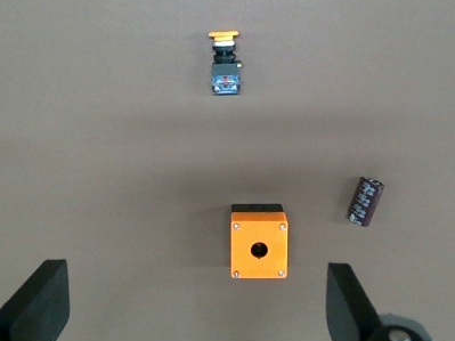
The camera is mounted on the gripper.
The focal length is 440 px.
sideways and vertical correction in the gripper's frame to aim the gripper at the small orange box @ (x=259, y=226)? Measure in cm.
To center the small orange box @ (x=259, y=226) on the tool axis, the gripper moves 5.0 cm to the right and 12.7 cm down.
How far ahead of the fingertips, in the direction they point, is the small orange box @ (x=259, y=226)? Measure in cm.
The small orange box @ (x=259, y=226): 37.9 cm.
